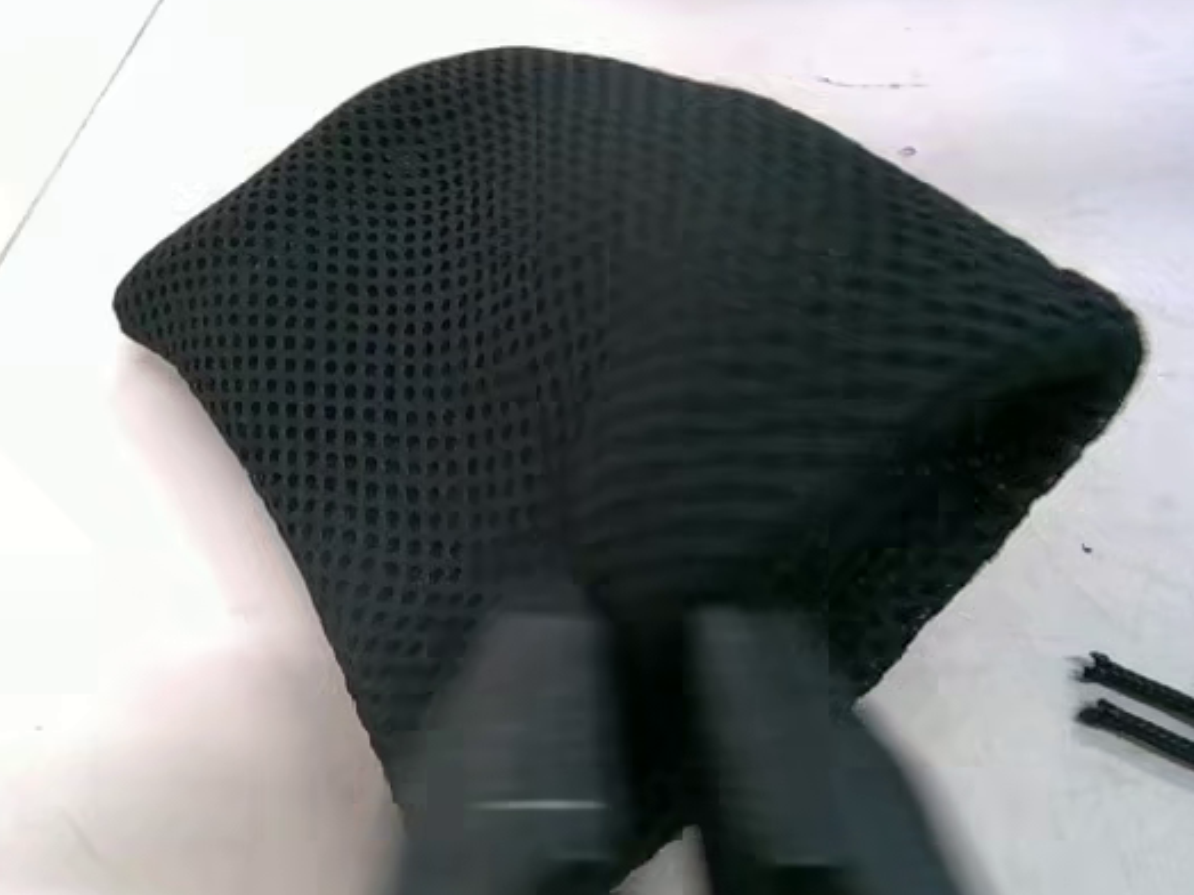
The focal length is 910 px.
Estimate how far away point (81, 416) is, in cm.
15.8
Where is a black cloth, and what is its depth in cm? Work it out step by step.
Pixel: (599, 323)
Endpoints: (305, 571), (943, 197)
Size in the image = √((943 - 305)² + (571 - 197)²) = 740 px
Real size ≈ 9.0 cm
Depth = focal length · real size / size in the image = 910 · 9.0 / 740 = 11.1 cm
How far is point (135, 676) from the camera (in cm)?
12.9
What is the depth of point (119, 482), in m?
0.149
